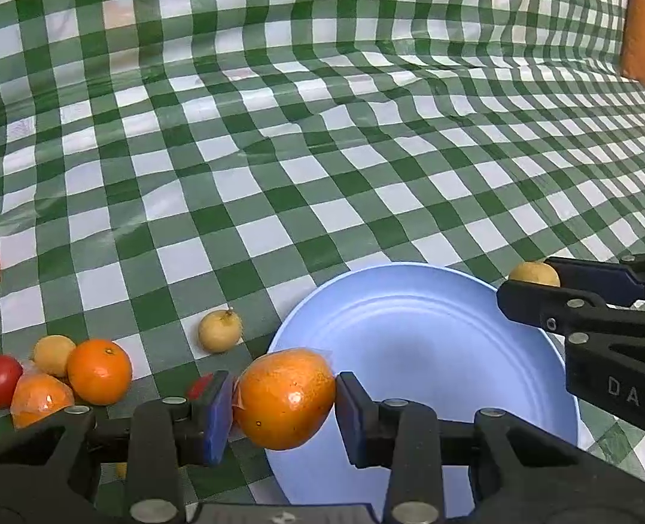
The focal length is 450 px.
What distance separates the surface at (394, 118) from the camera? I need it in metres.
0.455 metres
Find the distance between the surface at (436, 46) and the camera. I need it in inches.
23.1 inches
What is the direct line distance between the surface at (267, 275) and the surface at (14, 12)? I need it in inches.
14.7 inches
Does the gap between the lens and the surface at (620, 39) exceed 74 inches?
nope
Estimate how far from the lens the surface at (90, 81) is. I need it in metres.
0.405 metres
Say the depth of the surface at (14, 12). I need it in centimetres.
31.3 centimetres
